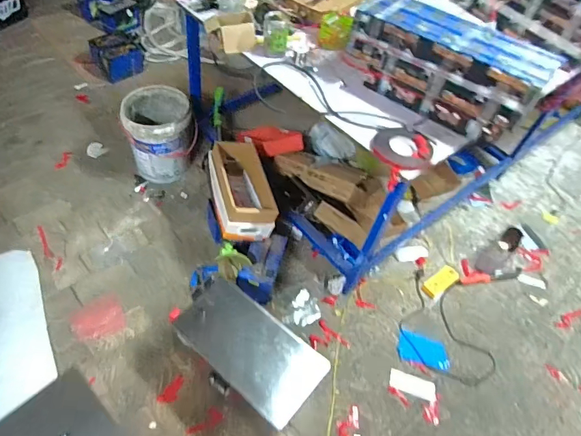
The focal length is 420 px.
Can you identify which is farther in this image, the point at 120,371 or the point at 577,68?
the point at 577,68

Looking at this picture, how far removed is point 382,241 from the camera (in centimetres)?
186.5

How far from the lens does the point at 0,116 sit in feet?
6.304

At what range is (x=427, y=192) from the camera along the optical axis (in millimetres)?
2194

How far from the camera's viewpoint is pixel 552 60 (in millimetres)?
1197

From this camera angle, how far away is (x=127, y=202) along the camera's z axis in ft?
5.990

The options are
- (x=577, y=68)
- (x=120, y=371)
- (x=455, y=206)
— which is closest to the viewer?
(x=120, y=371)

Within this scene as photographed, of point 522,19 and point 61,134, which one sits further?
point 61,134

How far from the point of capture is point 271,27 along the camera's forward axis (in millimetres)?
1419

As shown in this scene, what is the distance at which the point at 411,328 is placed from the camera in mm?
1709

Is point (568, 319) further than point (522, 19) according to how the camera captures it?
Yes

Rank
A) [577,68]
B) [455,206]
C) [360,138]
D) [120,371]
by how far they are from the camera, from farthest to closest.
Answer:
[455,206] → [577,68] → [120,371] → [360,138]

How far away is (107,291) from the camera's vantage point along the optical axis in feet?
5.215

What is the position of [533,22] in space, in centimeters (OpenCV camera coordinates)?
(86.3, -70.8, 163.7)

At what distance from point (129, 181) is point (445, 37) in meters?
1.379

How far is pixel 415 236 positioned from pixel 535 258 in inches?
21.37

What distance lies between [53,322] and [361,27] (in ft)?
4.798

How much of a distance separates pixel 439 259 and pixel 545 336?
46.1cm

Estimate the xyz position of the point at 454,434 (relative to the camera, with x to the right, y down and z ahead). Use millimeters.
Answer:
(530, 715, 1485)

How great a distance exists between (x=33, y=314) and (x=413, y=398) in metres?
1.420

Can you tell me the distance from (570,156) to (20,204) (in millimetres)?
2781

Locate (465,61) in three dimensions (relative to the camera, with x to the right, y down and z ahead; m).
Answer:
(0.464, -0.424, 1.204)

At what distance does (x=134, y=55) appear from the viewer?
2.343 meters
